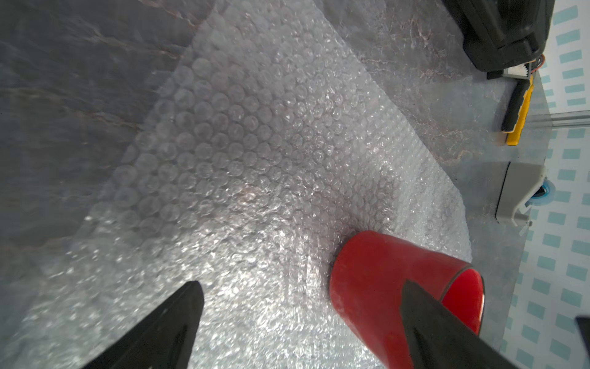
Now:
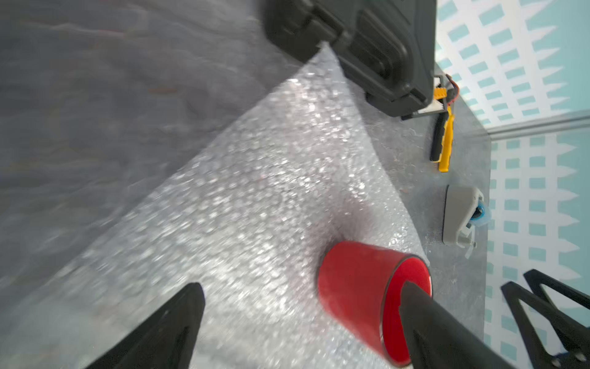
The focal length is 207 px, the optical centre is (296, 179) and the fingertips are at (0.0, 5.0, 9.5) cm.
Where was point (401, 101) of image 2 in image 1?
[509, 48]
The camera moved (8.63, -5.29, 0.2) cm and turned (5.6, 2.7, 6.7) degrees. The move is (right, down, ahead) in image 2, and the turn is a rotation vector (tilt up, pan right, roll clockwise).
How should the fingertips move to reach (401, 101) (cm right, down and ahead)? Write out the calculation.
Same point in image 1: (509, 48)
Lens distortion: small
Without the rotation = (509, 48) rotated by (-5.6, -2.7, -6.7) degrees = (465, 59)
Shift in x = 465 - 401 = 64 px
Pixels from centre = 465 - 296 = 169 px
Depth = (focal length * move right - pixels from centre * move ahead) / shift = (207 * 8.63 - 169 * 0.2) / 64 = (1786.41 - 33.8) / 64 = 1752.61 / 64 = 27.4 cm
Right of the camera ~ 13.9 cm
Down from the camera ~ -9.8 cm
Offset = (right, down, depth) - fingertips = (13.9, -9.8, 27.4) - (0.0, 5.0, 9.5) = (13.9, -14.8, 17.9) cm
Would closing now pinch that exact spot? no
